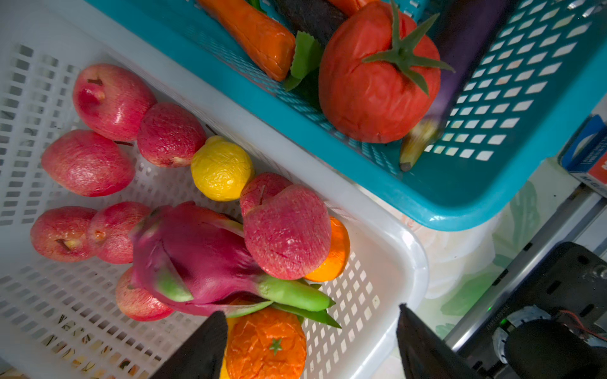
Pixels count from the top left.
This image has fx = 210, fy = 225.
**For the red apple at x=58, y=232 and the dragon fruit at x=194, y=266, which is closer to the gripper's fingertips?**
dragon fruit

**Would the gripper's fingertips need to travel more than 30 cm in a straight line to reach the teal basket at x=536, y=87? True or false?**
false

